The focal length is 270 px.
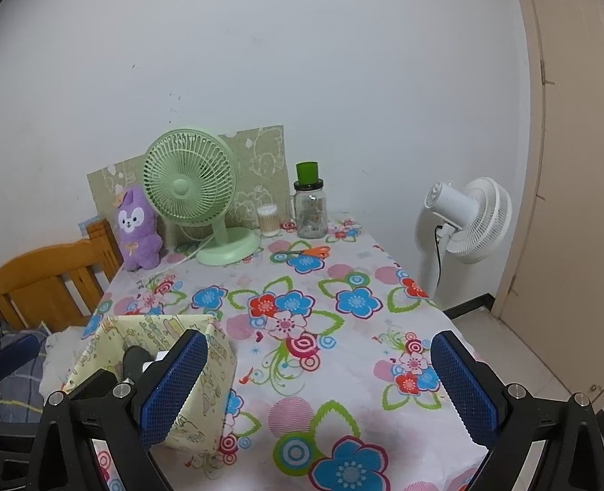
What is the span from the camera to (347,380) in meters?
0.320

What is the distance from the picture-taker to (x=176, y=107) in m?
0.590

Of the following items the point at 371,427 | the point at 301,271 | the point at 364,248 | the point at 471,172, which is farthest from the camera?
the point at 471,172

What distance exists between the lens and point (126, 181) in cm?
63.8

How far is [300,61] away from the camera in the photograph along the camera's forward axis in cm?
60.4

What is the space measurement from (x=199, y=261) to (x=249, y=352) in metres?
0.341

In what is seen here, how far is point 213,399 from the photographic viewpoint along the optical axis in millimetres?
260

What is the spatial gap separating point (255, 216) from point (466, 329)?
1203 millimetres

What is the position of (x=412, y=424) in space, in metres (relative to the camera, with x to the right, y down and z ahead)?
(0.126, 0.209, 0.245)

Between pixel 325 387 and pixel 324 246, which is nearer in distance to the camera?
pixel 325 387

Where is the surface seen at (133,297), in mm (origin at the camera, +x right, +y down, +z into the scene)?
(-396, 116, 537)

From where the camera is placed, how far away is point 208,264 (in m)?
0.630

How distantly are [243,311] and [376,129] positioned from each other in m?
0.624

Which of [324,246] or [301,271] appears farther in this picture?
[324,246]

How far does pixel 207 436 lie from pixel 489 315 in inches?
60.94

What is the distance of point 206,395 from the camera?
0.801 ft

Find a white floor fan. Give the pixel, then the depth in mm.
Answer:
(470,218), 699 mm

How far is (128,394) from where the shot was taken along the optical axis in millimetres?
64
